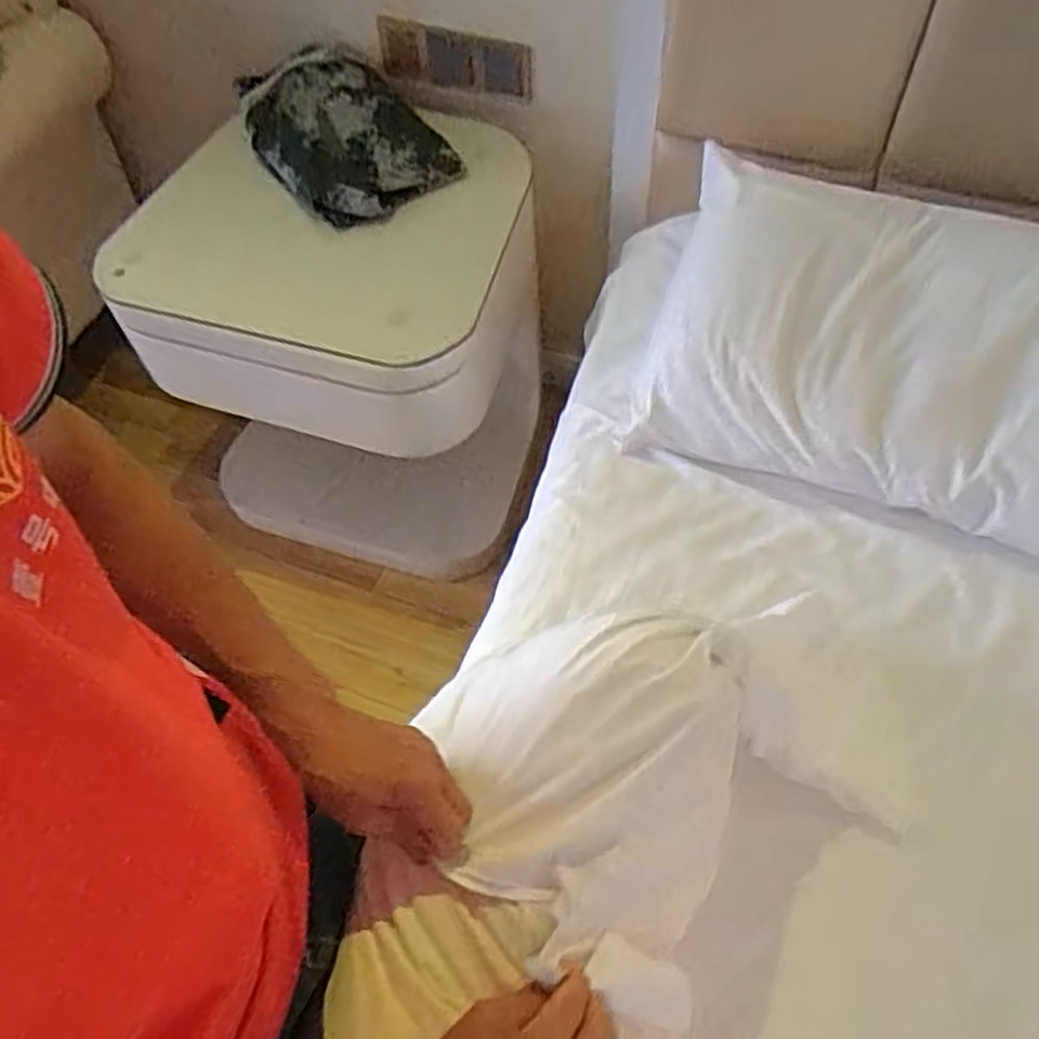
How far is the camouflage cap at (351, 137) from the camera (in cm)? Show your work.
Edge pixels: (252, 75), (392, 216)
Actual size: about 32.1 cm
Apparent size = sqrt((392 - 252)^2 + (216 - 75)^2) = 199 px
Focal length: about 850 px
Depth = focal length * actual size / apparent size = 850 * 32.1 / 199 = 137.1 cm
